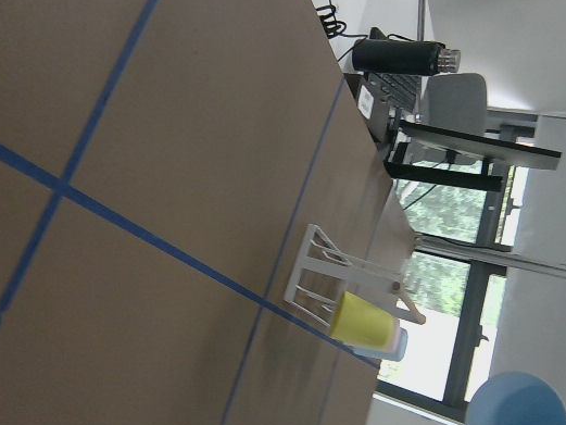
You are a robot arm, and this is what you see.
> how far between the surface at (x=265, y=325) and the surface at (x=255, y=58)
389 millimetres.
> Distance of the surface at (x=265, y=325) from camera < 1200 millimetres? (yes/no)
Yes.
> For this image, determine the depth of the surface at (x=51, y=169).
395 millimetres.
> From the camera's point of view, is the surface at (x=271, y=325) or the surface at (x=255, y=58) farther away?
The surface at (x=271, y=325).
> Estimate depth: the surface at (x=36, y=152).
381 millimetres.
> Estimate the distance between the camera and the surface at (x=151, y=355).
545 millimetres.
> Roughly how far is the surface at (x=151, y=355) from the surface at (x=271, y=325) in the actual scene?
263 millimetres.
> Need depth of the surface at (x=409, y=127) from the camera.
1065 millimetres.
